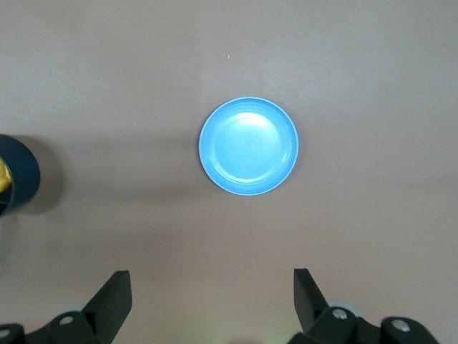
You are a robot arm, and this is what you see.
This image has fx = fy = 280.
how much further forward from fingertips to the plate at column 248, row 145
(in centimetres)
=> 41.2 cm
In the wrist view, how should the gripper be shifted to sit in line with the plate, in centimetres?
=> 5.1 cm right; 7.0 cm up
